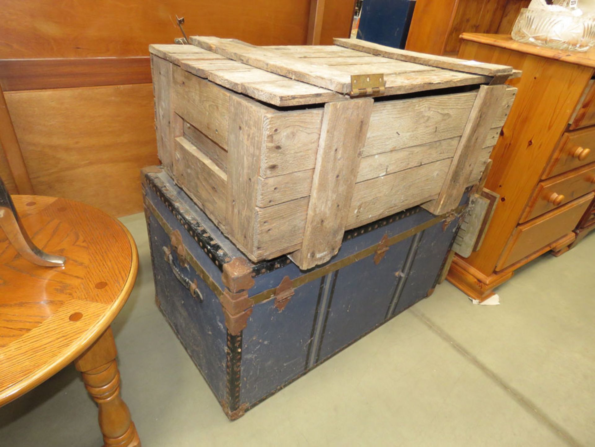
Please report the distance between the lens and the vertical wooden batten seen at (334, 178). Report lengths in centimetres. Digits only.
97.0
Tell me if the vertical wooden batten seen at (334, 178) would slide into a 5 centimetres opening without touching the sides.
No
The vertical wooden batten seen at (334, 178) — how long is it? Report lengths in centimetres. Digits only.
37.1
